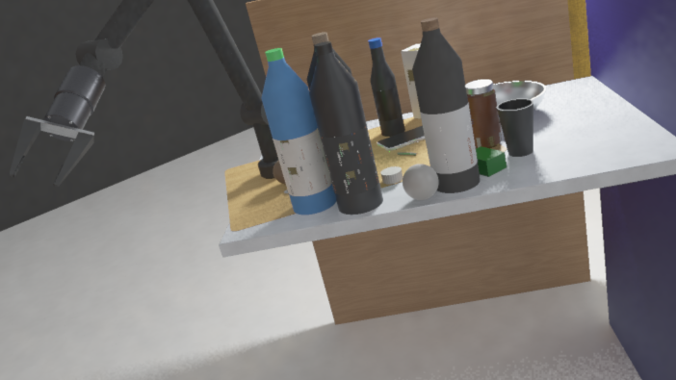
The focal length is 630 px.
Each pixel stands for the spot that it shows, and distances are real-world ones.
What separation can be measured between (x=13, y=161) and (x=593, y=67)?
1.318m

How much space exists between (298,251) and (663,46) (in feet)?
6.425

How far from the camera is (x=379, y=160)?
1.393m

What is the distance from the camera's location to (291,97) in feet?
3.685

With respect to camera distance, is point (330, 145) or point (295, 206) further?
point (295, 206)

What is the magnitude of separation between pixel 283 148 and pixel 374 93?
16.23 inches

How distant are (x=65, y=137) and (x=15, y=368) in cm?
177.5

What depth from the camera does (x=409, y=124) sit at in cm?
157.4

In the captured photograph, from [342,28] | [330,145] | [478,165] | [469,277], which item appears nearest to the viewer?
[330,145]

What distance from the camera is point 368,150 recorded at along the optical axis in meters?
1.136

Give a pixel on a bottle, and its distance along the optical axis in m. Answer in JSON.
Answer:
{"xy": [445, 112], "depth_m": 1.090}

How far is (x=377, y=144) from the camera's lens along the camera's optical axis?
58.70 inches

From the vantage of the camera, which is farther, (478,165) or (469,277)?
(469,277)

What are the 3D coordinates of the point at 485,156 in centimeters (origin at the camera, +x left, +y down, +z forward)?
(-28.3, -6.4, 119.0)

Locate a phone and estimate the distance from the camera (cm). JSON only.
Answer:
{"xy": [403, 139], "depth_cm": 145.5}

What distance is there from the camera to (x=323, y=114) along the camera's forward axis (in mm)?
1098

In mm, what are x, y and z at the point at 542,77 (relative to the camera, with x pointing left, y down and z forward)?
(-614, -338, 1859)

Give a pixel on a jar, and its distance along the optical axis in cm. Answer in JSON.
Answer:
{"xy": [483, 114], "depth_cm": 127.3}

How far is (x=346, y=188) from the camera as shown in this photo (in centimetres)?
114.6

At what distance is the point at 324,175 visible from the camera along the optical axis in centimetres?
119.7
